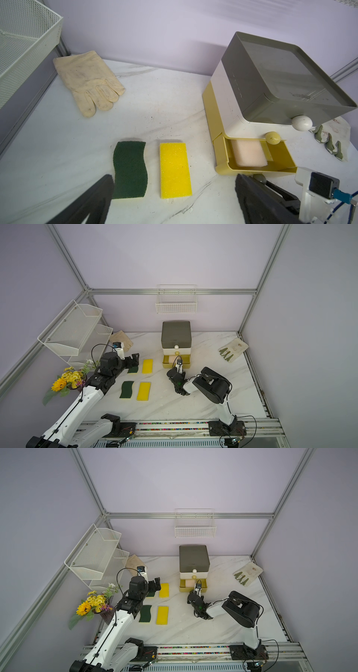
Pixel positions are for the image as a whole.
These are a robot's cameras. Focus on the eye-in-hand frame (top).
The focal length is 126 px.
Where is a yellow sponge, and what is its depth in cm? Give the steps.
Pixel: (175, 170)
Edge pixels: (159, 170), (189, 170)
Span in the image = 189 − 159 = 30 px
True span ≈ 7.0 cm
Distance from the camera = focal length × true span / span in the image = 126 × 7.0 / 30 = 29.4 cm
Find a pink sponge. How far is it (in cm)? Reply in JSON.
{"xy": [248, 153], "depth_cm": 31.1}
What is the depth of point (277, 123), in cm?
25.2
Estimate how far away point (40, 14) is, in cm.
23.9
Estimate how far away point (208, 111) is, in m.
0.42
